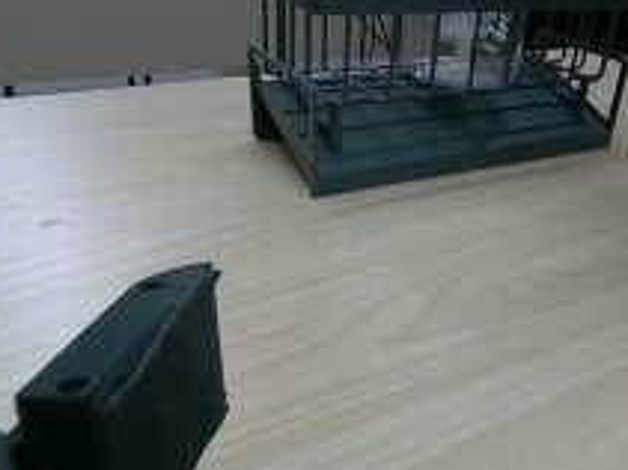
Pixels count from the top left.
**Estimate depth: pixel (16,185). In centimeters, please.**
Around 35.2 cm

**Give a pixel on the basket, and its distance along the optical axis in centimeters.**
(444,75), 40.4 cm

